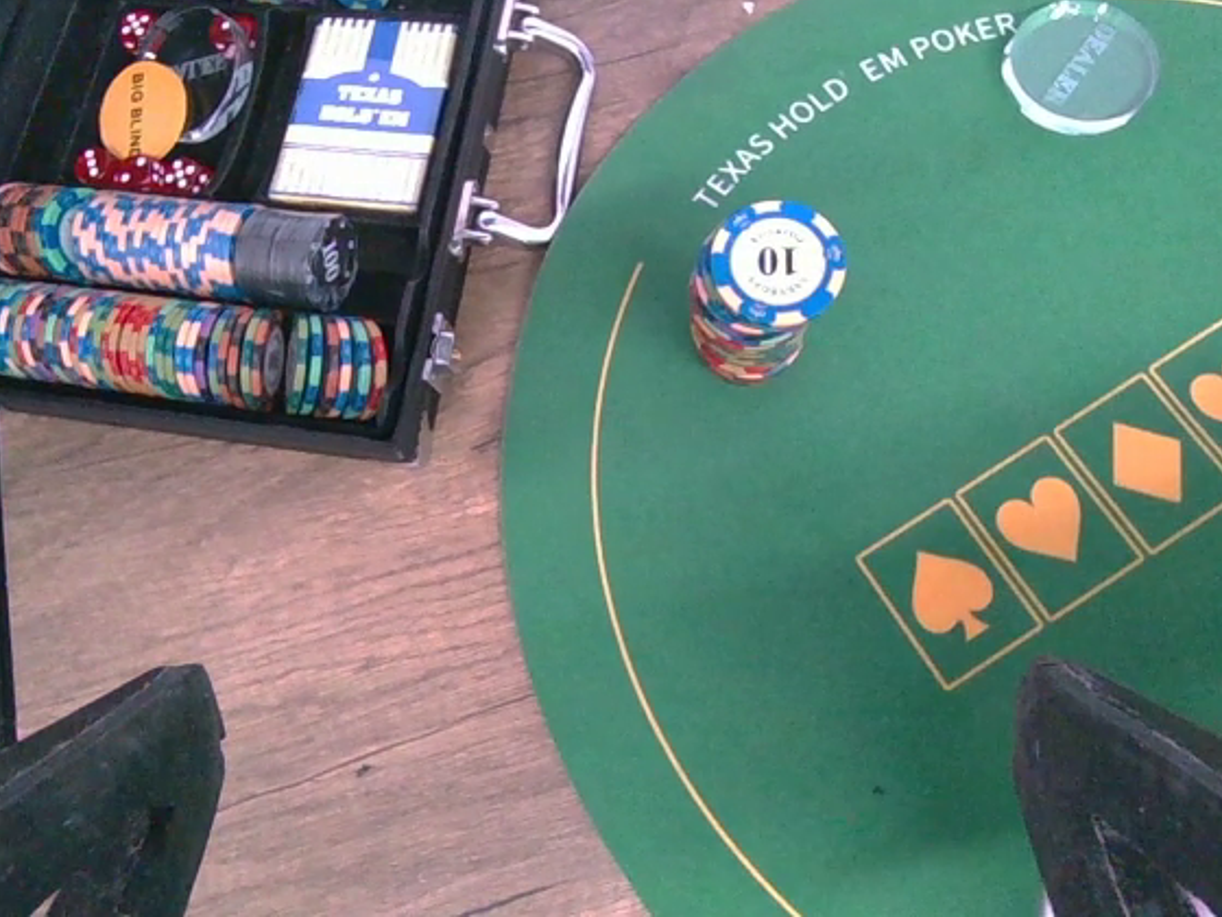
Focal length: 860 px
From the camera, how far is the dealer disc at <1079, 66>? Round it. The camera is 36 cm from the dealer disc at <1079, 66>.
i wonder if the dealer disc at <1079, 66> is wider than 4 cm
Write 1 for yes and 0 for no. 1
